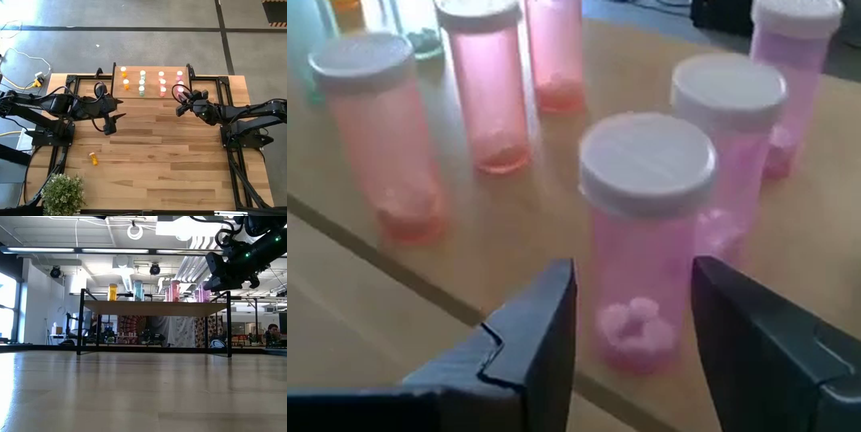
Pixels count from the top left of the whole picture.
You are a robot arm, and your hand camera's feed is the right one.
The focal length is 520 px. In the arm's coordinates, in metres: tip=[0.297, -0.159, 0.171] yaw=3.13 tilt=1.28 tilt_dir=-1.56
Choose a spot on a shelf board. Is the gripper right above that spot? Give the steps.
Shelf board: at (839, 221)
Going straight down, the gripper lands at: (643, 277)
Gap right in the picture ≈ 0.071 m
Gap up in the picture ≈ 0.059 m
Picture right, in the arm's axes = (cos(yaw), sin(yaw)) = (cos(3.13), sin(3.13)) = (-1.000, 0.012)
Picture up, in the arm's axes = (-sin(yaw), cos(yaw)) = (-0.012, -1.000)
Move = gap right * picture right + gap up * picture up = 0.071 * (-1.000, 0.012) + 0.059 * (-0.012, -1.000) = (-0.072, -0.058) m
New position = tip + move = (0.297, -0.159) + (-0.072, -0.058) = (0.225, -0.217) m
Length of the move = sqrt((-0.072)^2 + (-0.058)^2) = 0.092 m
Lined up (within 0.02 m)? 0.092 >= 0.02, so no
